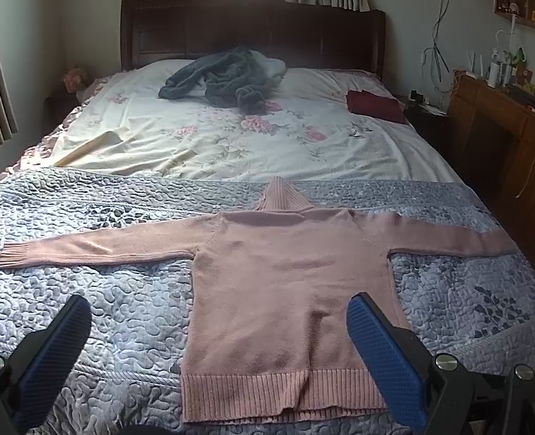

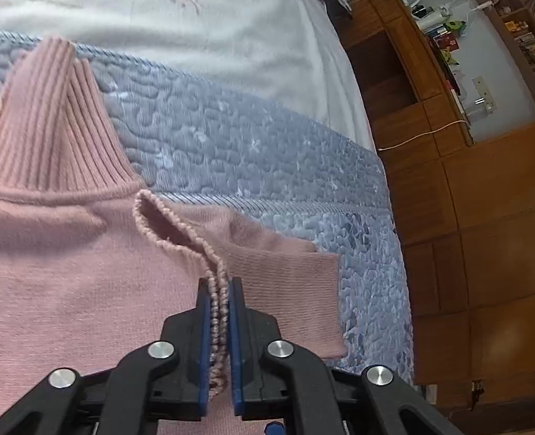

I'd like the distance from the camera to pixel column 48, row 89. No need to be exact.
20 centimeters or so.
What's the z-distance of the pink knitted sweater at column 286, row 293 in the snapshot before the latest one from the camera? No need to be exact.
64 centimeters.
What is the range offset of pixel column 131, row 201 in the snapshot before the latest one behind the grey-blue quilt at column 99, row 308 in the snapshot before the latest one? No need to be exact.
My estimate is 31 centimeters.
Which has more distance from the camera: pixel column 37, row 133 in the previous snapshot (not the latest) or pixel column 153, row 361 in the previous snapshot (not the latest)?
That would be pixel column 37, row 133 in the previous snapshot (not the latest).
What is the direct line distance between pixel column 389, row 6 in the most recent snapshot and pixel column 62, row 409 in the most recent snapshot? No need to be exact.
Roughly 223 centimeters.
